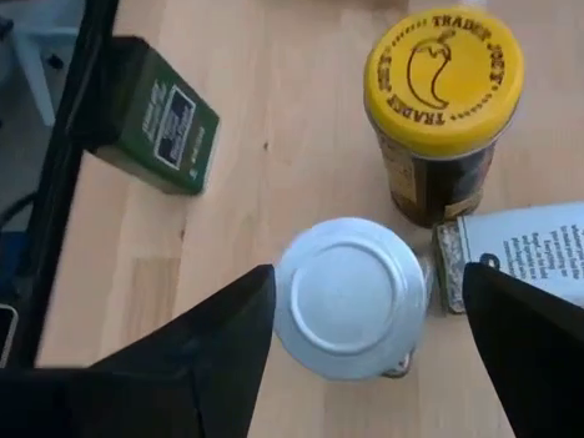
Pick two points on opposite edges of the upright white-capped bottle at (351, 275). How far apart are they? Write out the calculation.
True size: about 4.7 cm
Endpoints: (349, 380), (353, 218)
Apparent size = sqrt((353 - 349)^2 + (380 - 218)^2) = 162 px
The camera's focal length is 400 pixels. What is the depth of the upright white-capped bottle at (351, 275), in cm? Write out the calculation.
Depth = focal length * true size / apparent size = 400 * 4.7 / 162 = 11.6 cm
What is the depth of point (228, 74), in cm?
28.5
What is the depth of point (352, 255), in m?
0.120
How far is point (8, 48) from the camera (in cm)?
157.4
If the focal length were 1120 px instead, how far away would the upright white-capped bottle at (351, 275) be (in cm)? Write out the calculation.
Depth = focal length * true size / apparent size = 1120 * 4.7 / 162 = 32.5 cm
